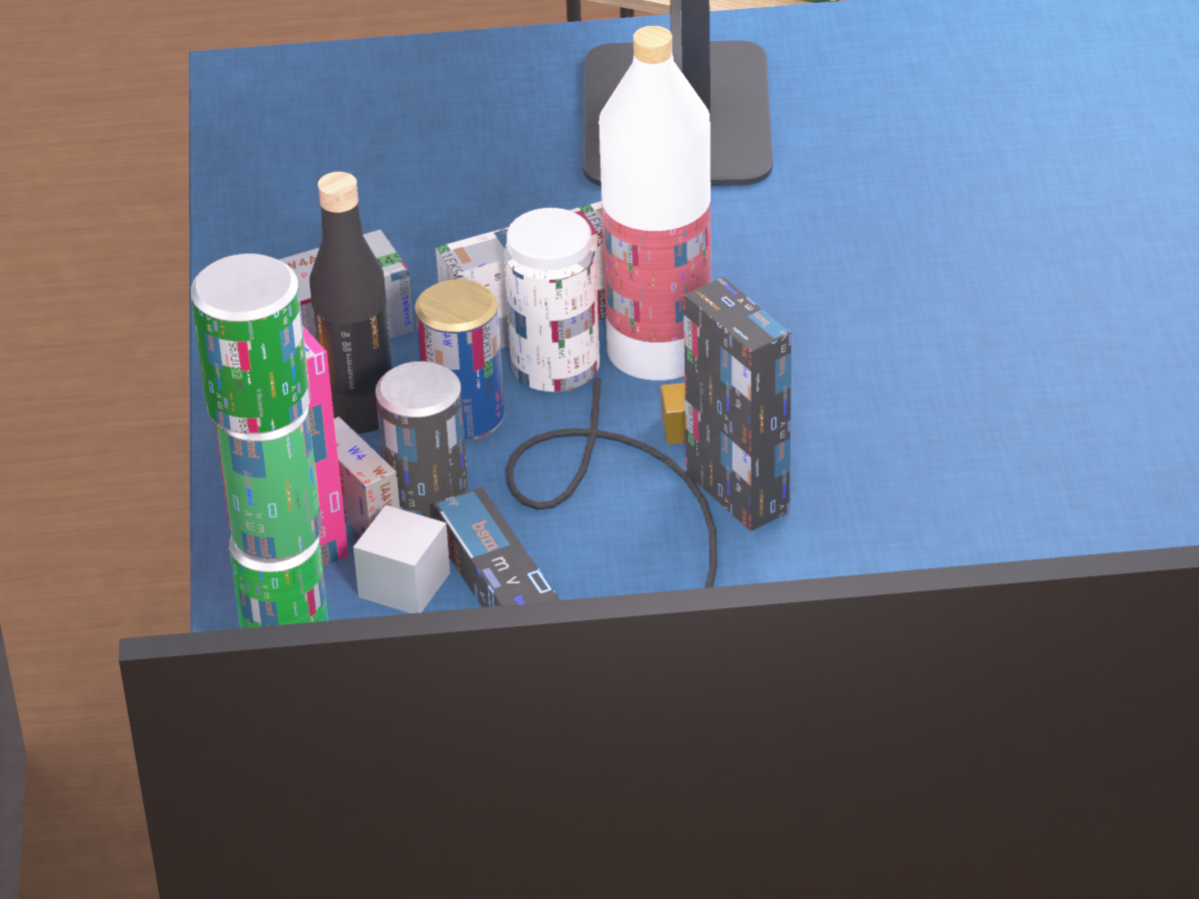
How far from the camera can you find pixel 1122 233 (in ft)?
9.458

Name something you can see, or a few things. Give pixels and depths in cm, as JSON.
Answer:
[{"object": "can", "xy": [251, 344], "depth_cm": 227.4}]

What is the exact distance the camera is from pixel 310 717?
6.896 ft

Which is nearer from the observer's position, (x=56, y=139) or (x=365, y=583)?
(x=365, y=583)

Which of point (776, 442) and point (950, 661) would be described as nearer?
point (950, 661)

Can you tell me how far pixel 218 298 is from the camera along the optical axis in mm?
2273

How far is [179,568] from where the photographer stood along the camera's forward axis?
396.2 cm

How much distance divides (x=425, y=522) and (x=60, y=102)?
7.638 ft

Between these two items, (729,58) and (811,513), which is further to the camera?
(729,58)

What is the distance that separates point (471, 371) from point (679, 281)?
0.188 metres

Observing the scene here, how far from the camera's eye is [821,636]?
6.886ft

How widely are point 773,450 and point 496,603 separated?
0.819 ft

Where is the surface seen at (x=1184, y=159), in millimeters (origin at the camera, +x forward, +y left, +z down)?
(2963, -524, -260)

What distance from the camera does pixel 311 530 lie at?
2.410 meters

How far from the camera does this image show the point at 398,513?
2.552 metres

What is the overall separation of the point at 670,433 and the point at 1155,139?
0.604m

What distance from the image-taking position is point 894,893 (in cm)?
226.5

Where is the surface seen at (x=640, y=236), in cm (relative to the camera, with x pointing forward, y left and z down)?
(265.3, -3.3, -17.1)
